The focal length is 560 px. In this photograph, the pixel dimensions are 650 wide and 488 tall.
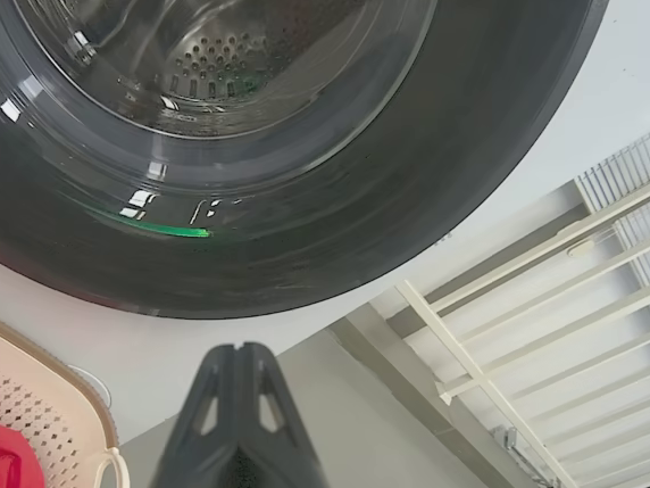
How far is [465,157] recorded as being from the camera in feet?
1.278

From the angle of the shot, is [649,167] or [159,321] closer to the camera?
[159,321]

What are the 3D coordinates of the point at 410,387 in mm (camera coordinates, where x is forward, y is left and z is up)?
(1756, -265, -449)

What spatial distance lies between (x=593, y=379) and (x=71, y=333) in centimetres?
186.7

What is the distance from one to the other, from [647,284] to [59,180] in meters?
1.712

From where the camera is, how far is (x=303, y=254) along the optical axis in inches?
16.42

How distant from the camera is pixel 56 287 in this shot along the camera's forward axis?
0.389 m

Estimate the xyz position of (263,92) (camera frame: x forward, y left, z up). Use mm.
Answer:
(406, 45, 110)

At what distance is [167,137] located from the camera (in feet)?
1.357

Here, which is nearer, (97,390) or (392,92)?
(392,92)

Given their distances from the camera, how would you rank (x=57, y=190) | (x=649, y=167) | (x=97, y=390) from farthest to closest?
(x=649, y=167) > (x=97, y=390) > (x=57, y=190)

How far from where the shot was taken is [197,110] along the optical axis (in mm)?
413

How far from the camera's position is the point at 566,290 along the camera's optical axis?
65.07 inches

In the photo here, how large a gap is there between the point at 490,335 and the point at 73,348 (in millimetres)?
1517

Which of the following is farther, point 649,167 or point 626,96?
point 649,167

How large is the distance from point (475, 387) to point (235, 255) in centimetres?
169.5

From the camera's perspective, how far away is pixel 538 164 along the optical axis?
1.463 feet

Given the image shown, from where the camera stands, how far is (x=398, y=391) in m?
1.765

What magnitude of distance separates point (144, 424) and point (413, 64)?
442 mm

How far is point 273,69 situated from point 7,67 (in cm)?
18.5

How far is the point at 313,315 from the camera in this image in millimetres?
505

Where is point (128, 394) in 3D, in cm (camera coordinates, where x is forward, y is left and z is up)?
(53.4, 19.8, -15.4)

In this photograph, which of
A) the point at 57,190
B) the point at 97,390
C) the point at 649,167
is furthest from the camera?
the point at 649,167
